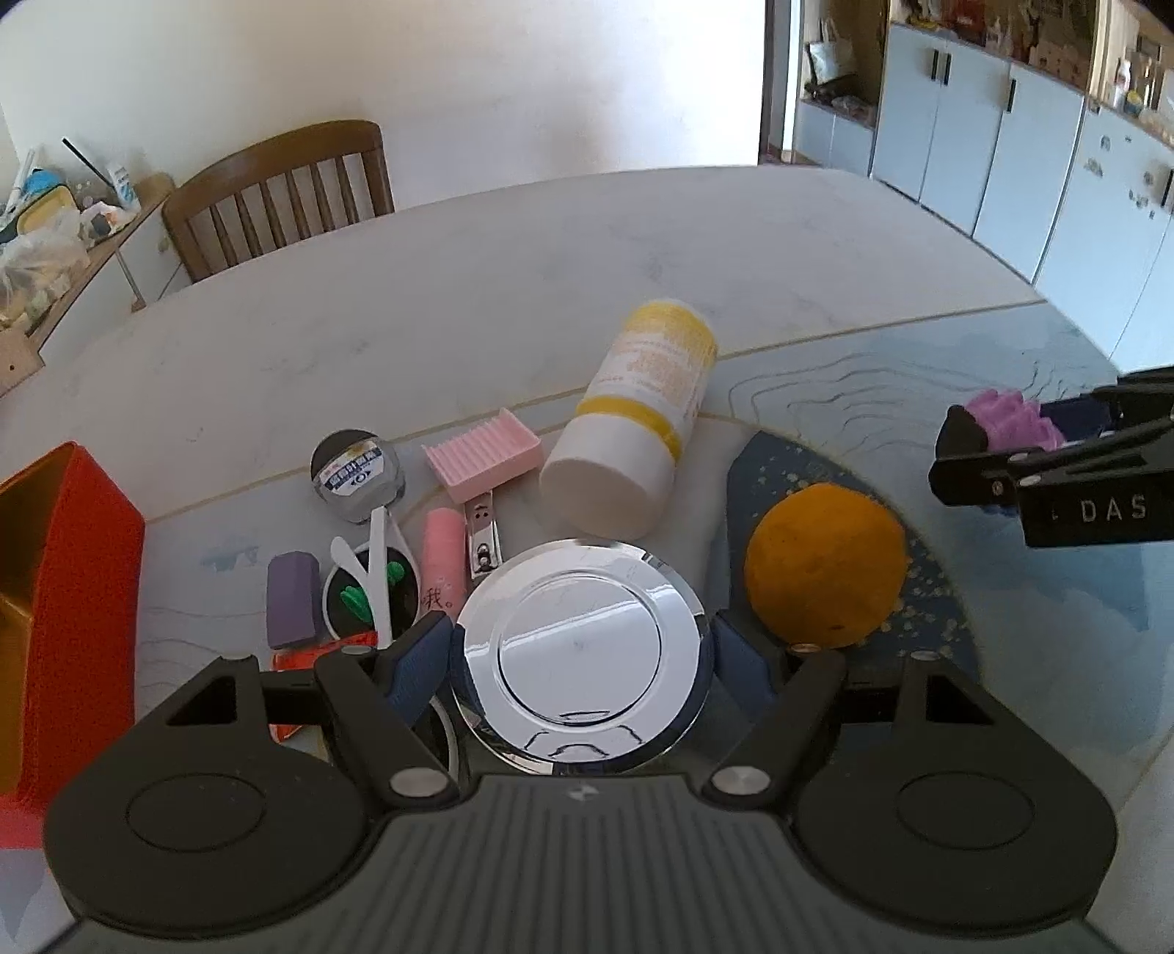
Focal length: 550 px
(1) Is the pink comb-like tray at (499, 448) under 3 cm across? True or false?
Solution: False
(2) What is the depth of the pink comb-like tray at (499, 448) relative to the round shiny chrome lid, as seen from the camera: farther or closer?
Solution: Farther
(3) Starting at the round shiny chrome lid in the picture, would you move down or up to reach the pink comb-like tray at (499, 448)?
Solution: Up
